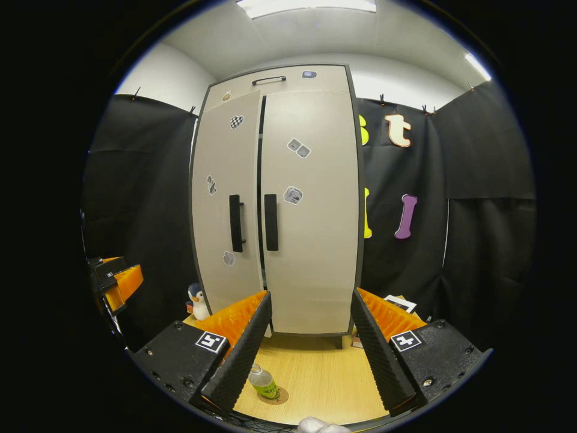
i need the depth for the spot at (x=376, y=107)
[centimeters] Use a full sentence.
Measured from the camera, the spot at (x=376, y=107) is 87.8 cm away.
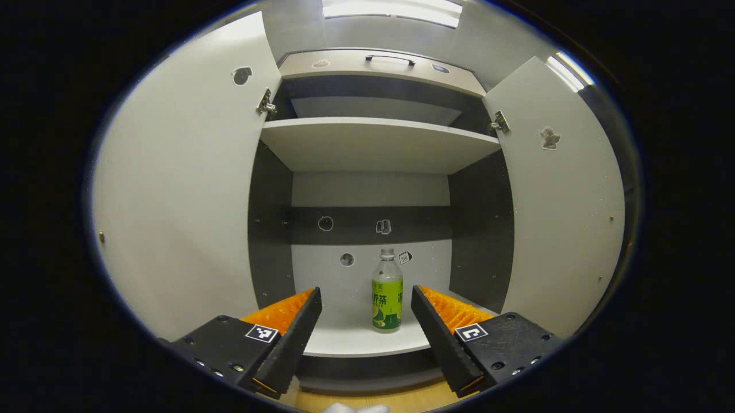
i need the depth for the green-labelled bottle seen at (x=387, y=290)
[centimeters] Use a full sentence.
Measured from the camera, the green-labelled bottle seen at (x=387, y=290) is 30.0 cm away.
